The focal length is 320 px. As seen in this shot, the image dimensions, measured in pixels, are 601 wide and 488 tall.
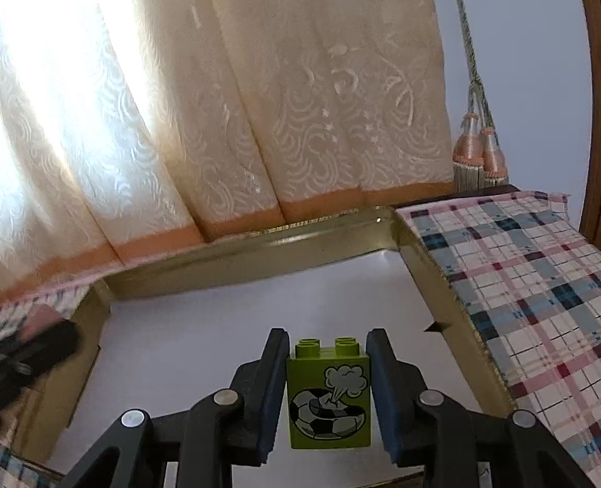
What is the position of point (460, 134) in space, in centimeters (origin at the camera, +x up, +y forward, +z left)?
(14.0, 34.1, -19.8)

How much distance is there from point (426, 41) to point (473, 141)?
152 mm

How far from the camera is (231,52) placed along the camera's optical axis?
10.10 inches

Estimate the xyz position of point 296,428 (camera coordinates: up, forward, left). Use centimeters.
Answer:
(-6.7, 10.0, 0.3)

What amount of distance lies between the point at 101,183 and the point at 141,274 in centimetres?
14.9

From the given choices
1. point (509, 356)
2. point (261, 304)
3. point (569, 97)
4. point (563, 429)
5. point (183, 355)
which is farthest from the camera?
point (569, 97)

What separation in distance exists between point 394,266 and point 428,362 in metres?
0.093

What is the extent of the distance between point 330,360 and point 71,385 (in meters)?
0.228

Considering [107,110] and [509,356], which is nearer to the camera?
[509,356]

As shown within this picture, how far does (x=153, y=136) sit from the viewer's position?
307 millimetres

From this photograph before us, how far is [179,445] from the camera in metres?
0.063

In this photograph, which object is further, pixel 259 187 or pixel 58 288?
pixel 58 288

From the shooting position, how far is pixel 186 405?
175 mm

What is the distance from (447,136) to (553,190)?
27.3 centimetres

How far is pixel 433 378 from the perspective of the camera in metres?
0.149

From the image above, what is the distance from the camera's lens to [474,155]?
34.3 centimetres

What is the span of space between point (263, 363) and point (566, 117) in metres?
0.539

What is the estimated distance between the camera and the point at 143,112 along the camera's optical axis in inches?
11.47

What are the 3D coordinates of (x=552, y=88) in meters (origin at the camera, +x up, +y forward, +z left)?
(0.238, 0.308, -0.363)

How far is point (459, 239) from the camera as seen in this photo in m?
0.263

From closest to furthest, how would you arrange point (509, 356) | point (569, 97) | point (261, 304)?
point (509, 356), point (261, 304), point (569, 97)

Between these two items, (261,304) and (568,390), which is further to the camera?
(261,304)

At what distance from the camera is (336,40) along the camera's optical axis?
0.818 ft
